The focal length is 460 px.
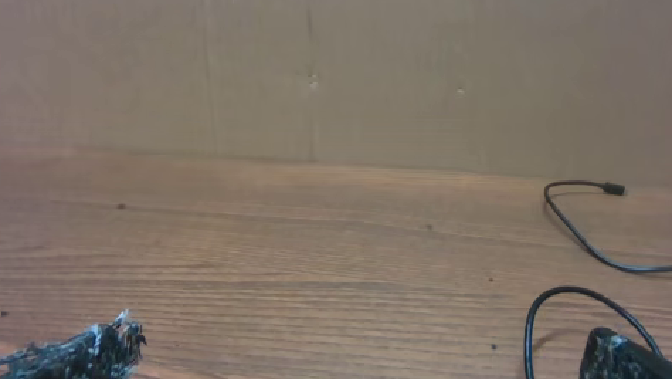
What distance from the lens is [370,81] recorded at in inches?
23.34

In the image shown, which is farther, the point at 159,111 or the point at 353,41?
the point at 159,111

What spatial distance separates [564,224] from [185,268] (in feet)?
1.294

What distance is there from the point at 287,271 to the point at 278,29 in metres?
0.328

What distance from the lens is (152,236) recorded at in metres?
0.493

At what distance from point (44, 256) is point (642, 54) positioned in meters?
0.679

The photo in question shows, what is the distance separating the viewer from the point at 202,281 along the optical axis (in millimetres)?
419

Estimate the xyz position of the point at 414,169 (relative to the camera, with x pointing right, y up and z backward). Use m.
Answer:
(0.108, 0.027, -0.624)

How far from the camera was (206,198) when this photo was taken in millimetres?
567

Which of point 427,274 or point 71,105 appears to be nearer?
point 427,274

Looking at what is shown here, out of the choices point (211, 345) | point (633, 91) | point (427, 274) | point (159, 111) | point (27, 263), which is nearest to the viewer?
point (211, 345)

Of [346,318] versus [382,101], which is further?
[382,101]

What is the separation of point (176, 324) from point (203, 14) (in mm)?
412

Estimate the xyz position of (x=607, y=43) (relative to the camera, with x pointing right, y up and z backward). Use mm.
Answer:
(316, 170, -512)

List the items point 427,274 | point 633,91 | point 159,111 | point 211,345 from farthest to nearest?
point 159,111, point 633,91, point 427,274, point 211,345

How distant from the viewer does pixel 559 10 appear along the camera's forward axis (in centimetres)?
51.1

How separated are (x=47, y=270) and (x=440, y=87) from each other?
0.470 metres

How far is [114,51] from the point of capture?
65.8 cm

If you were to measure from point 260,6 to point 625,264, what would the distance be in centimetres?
50.6

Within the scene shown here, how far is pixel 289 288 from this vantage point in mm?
406

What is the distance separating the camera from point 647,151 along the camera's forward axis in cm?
54.9

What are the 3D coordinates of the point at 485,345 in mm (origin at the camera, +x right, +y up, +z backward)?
(111, -116, -338)

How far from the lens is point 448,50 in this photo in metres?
0.556
